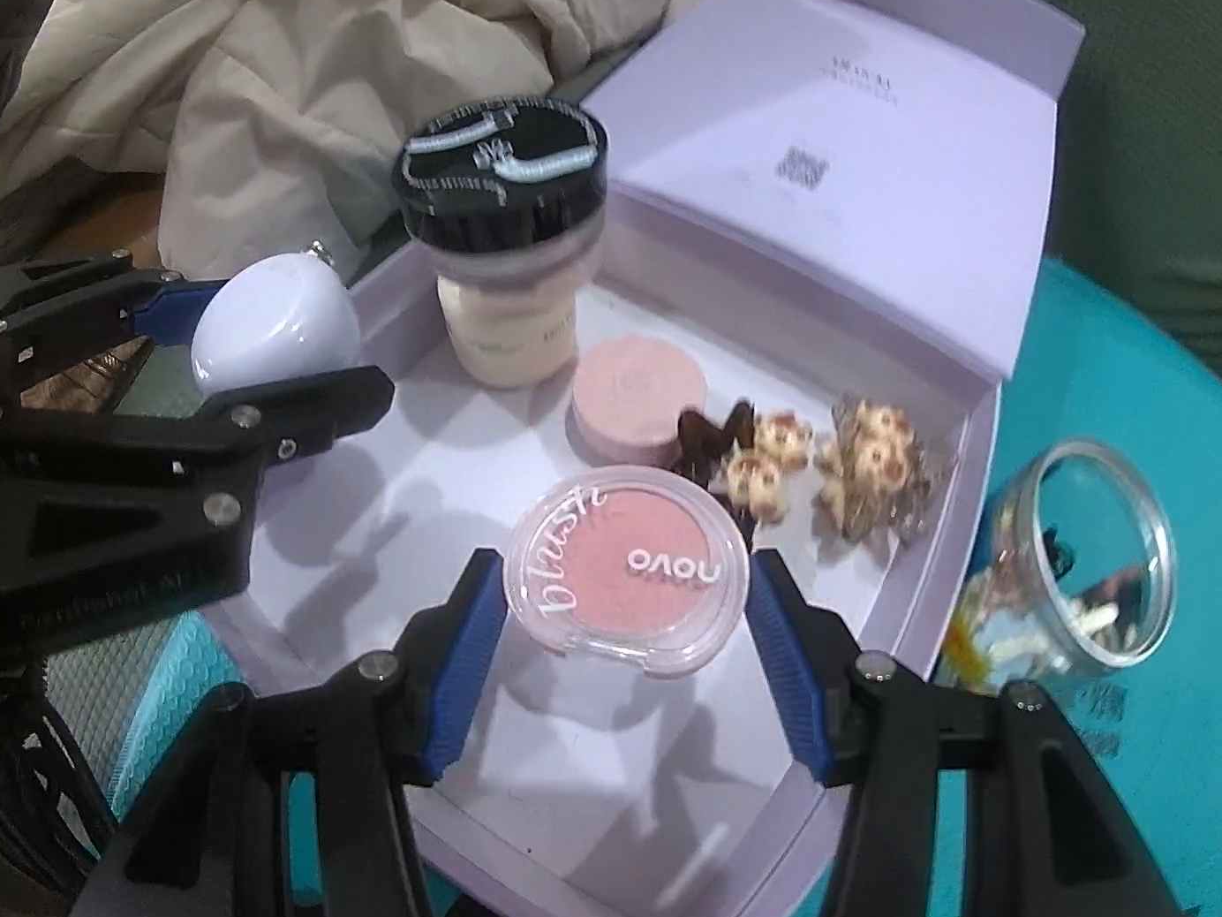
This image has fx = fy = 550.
1. What width must the gripper clear to close on the blush compact at (626, 565) (centimetres)?
5.4 cm
2. Find which of the blush compact at (626, 565) and the pink round puck at (630, 394) lies farther from the camera.
The pink round puck
